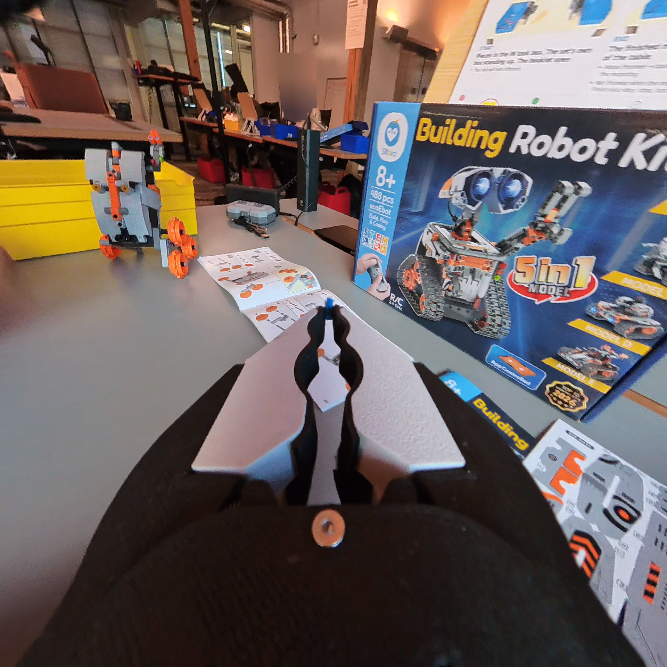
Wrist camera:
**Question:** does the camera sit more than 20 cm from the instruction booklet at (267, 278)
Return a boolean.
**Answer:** True

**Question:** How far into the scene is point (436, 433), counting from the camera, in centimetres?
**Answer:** Maybe 7.2 cm.

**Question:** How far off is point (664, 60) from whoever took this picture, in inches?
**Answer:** About 9.5 in from the camera.

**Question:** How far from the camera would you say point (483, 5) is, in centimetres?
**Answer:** 33.2 cm.

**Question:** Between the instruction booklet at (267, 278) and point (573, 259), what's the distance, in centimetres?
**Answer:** approx 33.9 cm

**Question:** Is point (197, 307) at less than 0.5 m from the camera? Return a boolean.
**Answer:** True

